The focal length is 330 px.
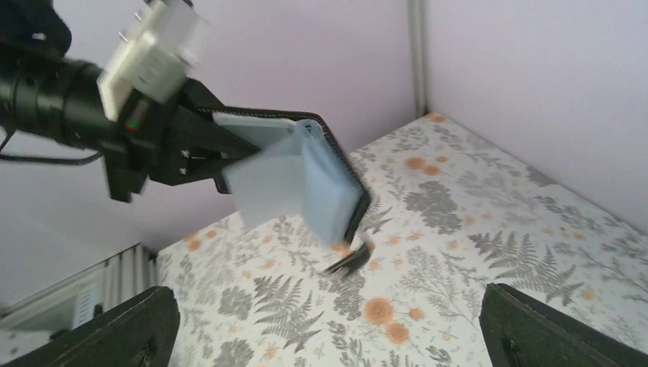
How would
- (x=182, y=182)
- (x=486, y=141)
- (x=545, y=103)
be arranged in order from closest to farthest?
(x=182, y=182), (x=545, y=103), (x=486, y=141)

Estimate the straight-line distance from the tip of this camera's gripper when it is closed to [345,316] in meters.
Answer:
0.425

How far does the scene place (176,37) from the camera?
0.552 ft

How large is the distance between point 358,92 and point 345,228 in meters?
0.549

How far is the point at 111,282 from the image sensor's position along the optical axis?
64.5 cm

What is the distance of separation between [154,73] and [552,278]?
532 millimetres

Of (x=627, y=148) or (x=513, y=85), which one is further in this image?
(x=513, y=85)

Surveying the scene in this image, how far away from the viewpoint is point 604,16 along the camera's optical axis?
0.395 metres

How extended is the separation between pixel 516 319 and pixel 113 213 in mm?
734

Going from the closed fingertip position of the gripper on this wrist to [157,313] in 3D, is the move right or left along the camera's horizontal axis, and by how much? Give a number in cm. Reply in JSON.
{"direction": "left", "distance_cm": 4.7}

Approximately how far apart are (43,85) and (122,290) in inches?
21.44

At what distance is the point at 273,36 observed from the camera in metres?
0.582

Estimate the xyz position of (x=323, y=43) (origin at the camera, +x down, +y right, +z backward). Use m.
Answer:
(-0.274, -0.003, -0.630)

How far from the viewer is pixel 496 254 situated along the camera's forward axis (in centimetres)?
50.1

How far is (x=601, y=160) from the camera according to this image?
1.588 ft

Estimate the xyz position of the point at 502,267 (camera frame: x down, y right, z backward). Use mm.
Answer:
(121, 263, -485)

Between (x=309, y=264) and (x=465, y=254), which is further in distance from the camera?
(x=309, y=264)

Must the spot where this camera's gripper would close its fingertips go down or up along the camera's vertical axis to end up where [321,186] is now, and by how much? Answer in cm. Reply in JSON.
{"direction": "up", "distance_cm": 3.4}

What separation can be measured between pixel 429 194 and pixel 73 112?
54.8 cm

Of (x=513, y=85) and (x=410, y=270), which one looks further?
(x=513, y=85)

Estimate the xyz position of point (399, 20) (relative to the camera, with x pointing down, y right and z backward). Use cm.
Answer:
(-34.1, 15.2, -66.9)

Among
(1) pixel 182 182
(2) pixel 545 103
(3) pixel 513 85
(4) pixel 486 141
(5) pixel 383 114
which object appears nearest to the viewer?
(1) pixel 182 182

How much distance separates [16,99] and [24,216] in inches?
20.71

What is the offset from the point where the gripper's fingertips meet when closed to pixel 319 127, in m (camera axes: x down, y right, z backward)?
(-0.075, -0.006, -0.135)

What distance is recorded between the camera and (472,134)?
0.705 metres

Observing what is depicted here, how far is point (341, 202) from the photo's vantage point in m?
0.215

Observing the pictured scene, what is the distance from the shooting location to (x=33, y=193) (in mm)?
559
